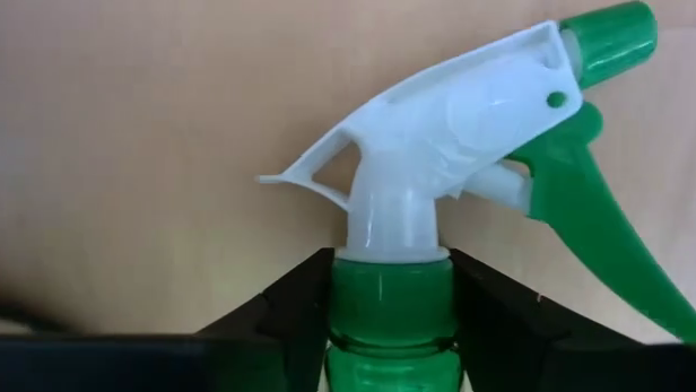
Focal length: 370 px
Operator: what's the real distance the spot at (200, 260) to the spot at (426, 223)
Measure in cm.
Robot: Just about 8.0cm.
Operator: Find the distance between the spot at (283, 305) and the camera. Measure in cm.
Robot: The depth is 6.8cm.
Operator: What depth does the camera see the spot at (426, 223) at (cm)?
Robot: I'd say 8.5cm.
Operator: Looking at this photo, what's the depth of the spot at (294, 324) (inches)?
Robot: About 2.5in from the camera.
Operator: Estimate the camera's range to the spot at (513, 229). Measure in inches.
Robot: It's 4.2in away.
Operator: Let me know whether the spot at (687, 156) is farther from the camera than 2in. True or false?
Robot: True
